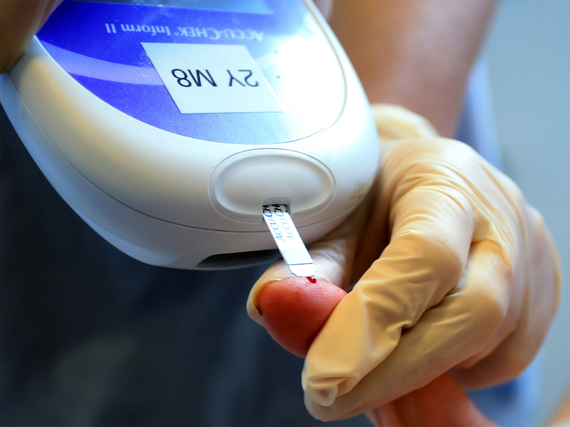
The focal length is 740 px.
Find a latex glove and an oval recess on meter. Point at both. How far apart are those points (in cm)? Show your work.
Latex glove: at (427, 279), depth ≈ 19.5 cm
Oval recess on meter: at (270, 184), depth ≈ 20.1 cm
Difference in the image plane ≈ 4.8 cm
Depth difference = 20.1 - 19.5 = 0.6 cm
Distance = √(difference in the image plane² + depth difference²) = √(4.8² + 0.6²) = 4.8 cm
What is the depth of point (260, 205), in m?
0.201
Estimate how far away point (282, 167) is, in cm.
20.3
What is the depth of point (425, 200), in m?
0.214
